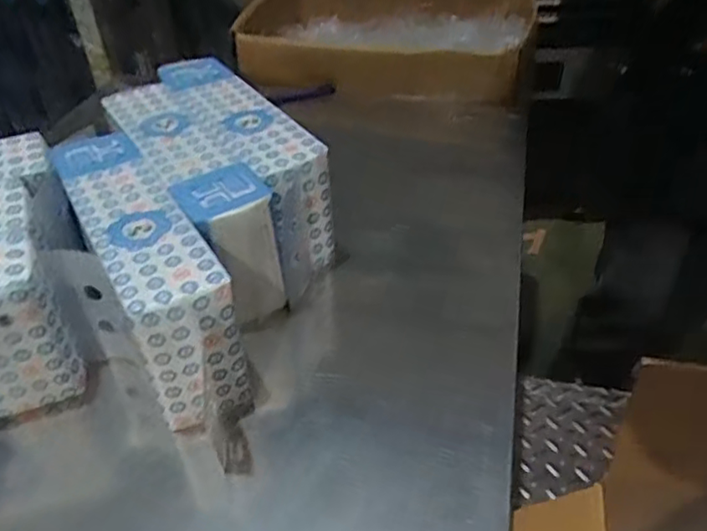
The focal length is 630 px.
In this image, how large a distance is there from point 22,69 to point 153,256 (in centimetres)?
131.9

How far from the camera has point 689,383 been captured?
468mm

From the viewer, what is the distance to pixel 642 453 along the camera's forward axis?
506 millimetres

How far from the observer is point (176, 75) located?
34.18 inches

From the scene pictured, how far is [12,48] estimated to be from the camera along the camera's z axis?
5.165 ft

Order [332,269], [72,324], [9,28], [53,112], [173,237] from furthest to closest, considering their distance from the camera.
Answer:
[53,112]
[9,28]
[332,269]
[72,324]
[173,237]

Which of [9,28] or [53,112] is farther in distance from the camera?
[53,112]

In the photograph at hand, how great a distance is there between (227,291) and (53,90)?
1.385m

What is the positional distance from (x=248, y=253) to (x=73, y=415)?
10.03 inches

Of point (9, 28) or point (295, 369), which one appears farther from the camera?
point (9, 28)

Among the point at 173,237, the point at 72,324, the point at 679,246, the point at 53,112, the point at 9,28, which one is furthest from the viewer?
the point at 53,112

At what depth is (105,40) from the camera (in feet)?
4.903

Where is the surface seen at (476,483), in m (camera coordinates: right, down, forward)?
(0.107, 0.189, 0.547)

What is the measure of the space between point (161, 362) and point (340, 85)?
802 mm

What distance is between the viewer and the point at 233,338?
1.880 feet

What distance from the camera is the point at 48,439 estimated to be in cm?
66.3

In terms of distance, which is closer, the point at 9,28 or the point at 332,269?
the point at 332,269

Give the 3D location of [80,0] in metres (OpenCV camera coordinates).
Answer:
(-0.622, -0.604, 1.433)

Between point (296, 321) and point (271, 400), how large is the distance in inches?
4.49

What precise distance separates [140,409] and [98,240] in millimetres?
245

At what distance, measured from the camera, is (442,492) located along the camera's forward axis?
541mm

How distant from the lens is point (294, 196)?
27.73 inches

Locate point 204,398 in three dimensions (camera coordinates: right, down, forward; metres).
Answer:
(-0.141, 0.125, 0.593)
